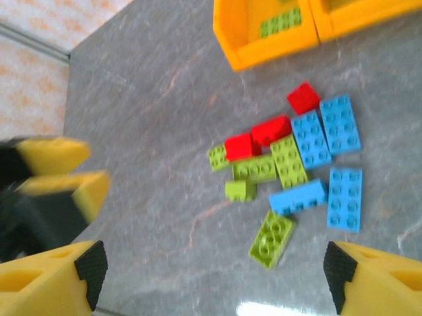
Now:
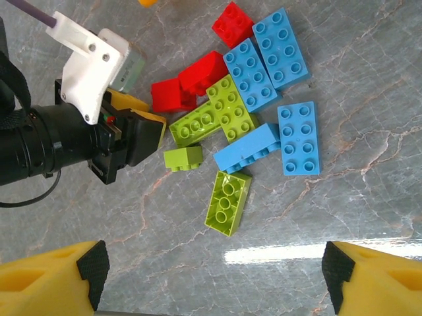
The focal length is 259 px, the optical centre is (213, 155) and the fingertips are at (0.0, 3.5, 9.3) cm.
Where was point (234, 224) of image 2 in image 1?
[274, 261]
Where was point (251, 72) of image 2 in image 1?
[312, 137]
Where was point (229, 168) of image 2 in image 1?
[280, 211]
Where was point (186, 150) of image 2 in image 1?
[246, 188]
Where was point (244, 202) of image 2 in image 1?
[286, 243]
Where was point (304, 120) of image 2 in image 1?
[351, 184]
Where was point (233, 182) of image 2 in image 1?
[281, 223]
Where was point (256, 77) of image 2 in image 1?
[316, 142]
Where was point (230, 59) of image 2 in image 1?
[296, 124]
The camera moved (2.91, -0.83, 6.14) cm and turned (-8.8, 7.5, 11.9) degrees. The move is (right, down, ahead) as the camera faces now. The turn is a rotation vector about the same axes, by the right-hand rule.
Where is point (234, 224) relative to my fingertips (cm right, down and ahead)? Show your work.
In image 1: (274, 261)
Lens distortion: small
Corrected for the turn = (274, 261) rotated by (8.8, -7.5, -11.9) degrees = (252, 205)
Shift in y = 205 - 224 = -19 px
Pixels from centre = 205 - 155 = 50 px
Depth = (focal length · move down - pixels from centre · move ahead) / shift = (259 · (-0.83) - 50 · 6.14) / (-19) = (-214.97 - 307) / (-19) = -521.97 / (-19) = 27.5 cm
Right of the camera = (x - centre x) · depth / focal length = (234 - 213) · 27.5 / 259 = 2.2 cm
Down from the camera = (y - centre y) · depth / focal length = (224 - 155) · 27.5 / 259 = 7.3 cm
From the fingertips = (right, down, depth) - fingertips = (2.2, 7.3, 27.5) - (0.0, 3.5, 9.3) = (2.2, 3.8, 18.2) cm
Between the fingers? no
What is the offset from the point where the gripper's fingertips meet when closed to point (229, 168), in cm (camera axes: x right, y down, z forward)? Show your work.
In image 1: (280, 211)
Lens distortion: small
Corrected for the turn = (280, 211) rotated by (8.8, -7.5, -11.9) degrees = (250, 159)
Shift in x = 250 - 229 = 21 px
Pixels from centre = 250 - 213 = 37 px
Depth = (focal length · move right - pixels from centre · move ahead) / shift = (259 · 2.91 - 37 · 6.14) / 21 = (753.69 - 227.18) / 21 = 526.51 / 21 = 25.1 cm
Right of the camera = (x - centre x) · depth / focal length = (229 - 213) · 25.1 / 259 = 1.6 cm
Down from the camera = (y - centre y) · depth / focal length = (168 - 155) · 25.1 / 259 = 1.3 cm
From the fingertips = (right, down, depth) - fingertips = (1.6, 1.3, 25.1) - (0.0, 3.5, 9.3) = (1.6, -2.2, 15.8) cm
Between the fingers? no
